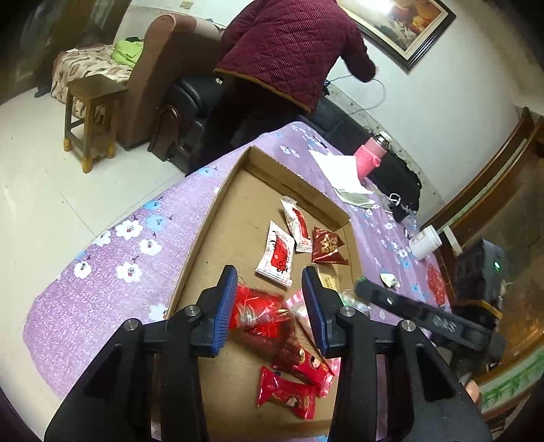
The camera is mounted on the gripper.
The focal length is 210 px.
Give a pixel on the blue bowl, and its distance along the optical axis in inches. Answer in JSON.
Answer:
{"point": null, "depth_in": null}
At which pixel can you see a brown upholstered armchair, and how far away, in inches? Answer in JSON.
Answer:
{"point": [159, 68], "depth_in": 31.0}
